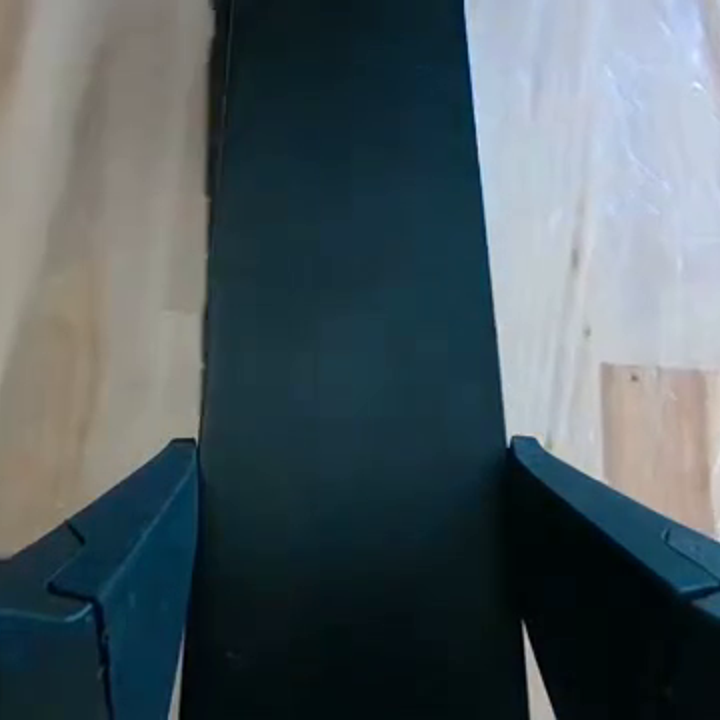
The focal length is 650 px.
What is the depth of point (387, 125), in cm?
11.5
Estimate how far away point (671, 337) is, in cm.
19.4
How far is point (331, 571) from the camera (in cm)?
8.9
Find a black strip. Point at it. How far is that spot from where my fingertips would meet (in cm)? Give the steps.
Where the fingertips would meet: pixel (351, 473), depth ≈ 10.9 cm
Black strip: pixel (357, 623), depth ≈ 8.6 cm
Forward = object depth - fingertip depth = 8.6 - 10.9 = -2.3 cm
Right of the fingertips ≈ -0.1 cm
Down from the fingertips ≈ 1.6 cm
Straight-line distance = sqrt(forward^2 + right^2 + down^2) = sqrt((-2.3)^2 + (-0.1)^2 + 1.6^2) = 2.8 cm
